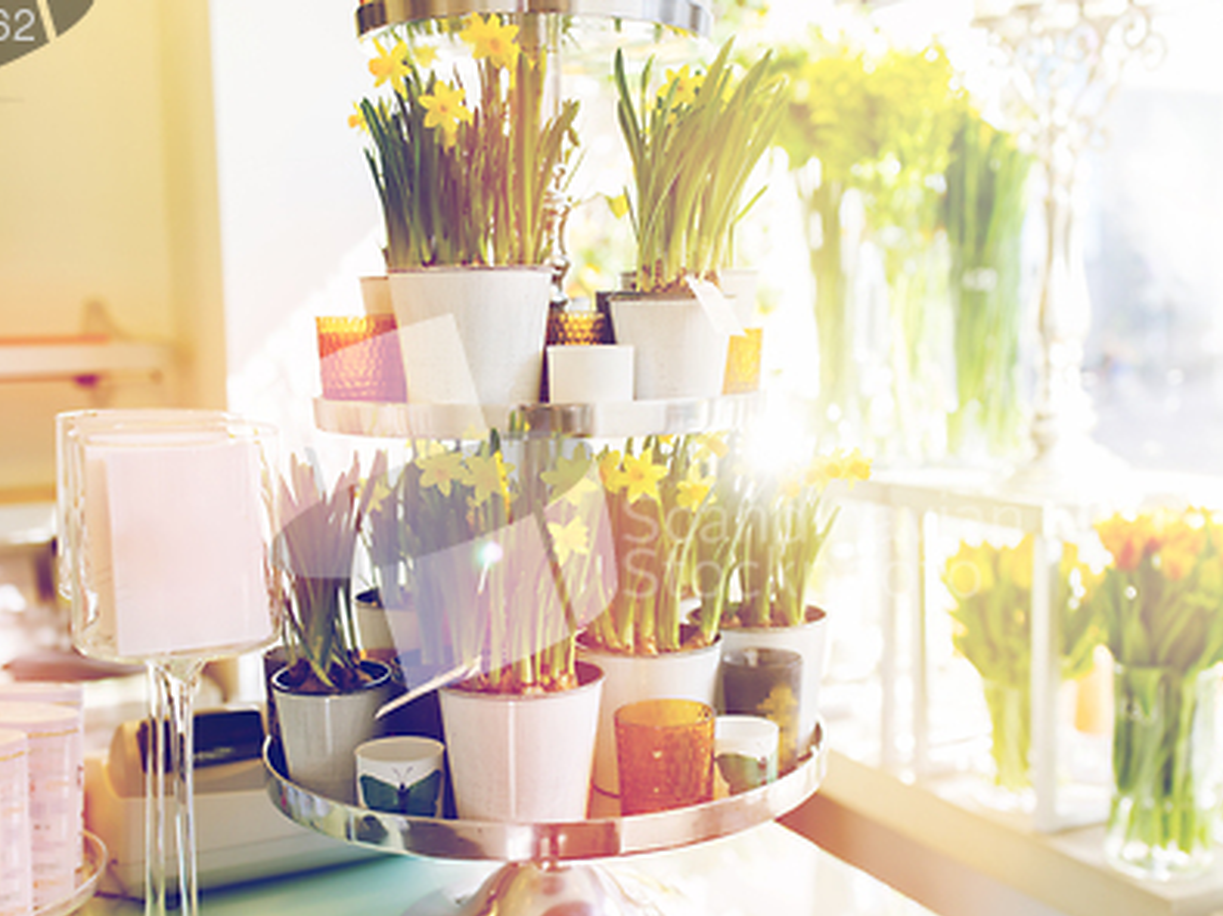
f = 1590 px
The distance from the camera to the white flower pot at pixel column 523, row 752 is 114.2 cm.
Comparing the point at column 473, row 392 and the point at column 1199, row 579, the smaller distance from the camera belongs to the point at column 473, row 392.
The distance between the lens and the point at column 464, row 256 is 119.9 cm.
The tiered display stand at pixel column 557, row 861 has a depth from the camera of 115.3 cm.
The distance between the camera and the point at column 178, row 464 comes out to 113.2 cm.
